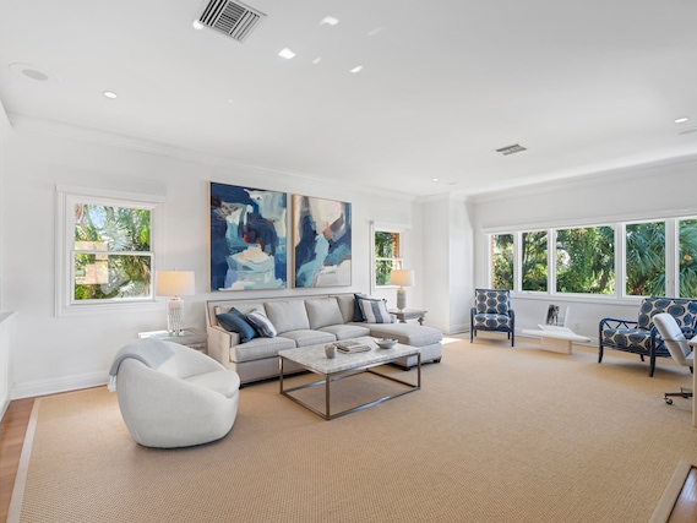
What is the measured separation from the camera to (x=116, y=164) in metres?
3.95

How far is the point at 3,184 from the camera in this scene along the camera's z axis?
3.36 meters

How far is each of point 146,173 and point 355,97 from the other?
270 cm

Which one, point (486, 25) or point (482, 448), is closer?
point (486, 25)

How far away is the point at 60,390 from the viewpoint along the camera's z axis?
360 centimetres

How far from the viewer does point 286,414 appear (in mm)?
3176

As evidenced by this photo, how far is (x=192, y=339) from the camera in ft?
12.7

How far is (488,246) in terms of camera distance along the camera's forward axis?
7525 millimetres

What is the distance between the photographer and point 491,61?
259 centimetres

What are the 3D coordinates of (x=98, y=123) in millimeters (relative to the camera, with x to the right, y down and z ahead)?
(-2542, -1405, 3520)

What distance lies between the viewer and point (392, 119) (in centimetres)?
358

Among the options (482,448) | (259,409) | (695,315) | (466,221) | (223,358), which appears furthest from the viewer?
(466,221)

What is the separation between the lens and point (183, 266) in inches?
174

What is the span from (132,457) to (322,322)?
3.01m

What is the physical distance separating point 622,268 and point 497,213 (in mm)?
2225

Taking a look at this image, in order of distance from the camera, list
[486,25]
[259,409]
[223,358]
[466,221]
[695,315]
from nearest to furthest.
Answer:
[486,25] → [259,409] → [223,358] → [695,315] → [466,221]

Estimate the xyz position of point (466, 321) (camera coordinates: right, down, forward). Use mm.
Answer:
(2388, 1228, 7460)

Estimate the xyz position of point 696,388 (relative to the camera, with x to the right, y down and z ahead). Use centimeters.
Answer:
(289, 106, 313)

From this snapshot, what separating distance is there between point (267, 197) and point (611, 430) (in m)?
4.54

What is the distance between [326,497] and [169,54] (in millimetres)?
3011

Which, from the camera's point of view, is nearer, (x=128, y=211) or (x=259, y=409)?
(x=259, y=409)

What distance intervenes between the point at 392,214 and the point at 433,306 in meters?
2.04
